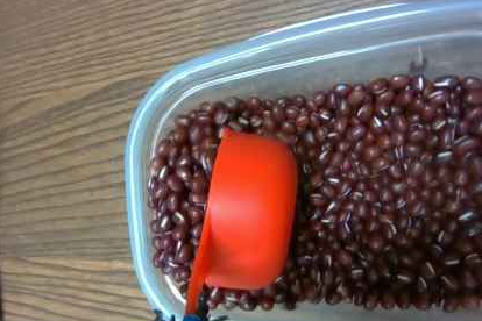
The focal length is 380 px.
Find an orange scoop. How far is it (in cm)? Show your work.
Location: (245, 239)
Opposite edges: (234, 287), (266, 137)
Apparent span = √((266 − 234)² + (287 − 137)²) = 153 px
Actual span ≈ 5.7 cm
Depth = focal length × actual span / apparent span = 380 × 5.7 / 153 = 14.2 cm
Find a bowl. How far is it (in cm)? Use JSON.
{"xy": [331, 55], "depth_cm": 13.7}
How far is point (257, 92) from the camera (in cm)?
15.9
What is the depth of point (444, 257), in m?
0.14
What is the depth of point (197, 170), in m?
0.16
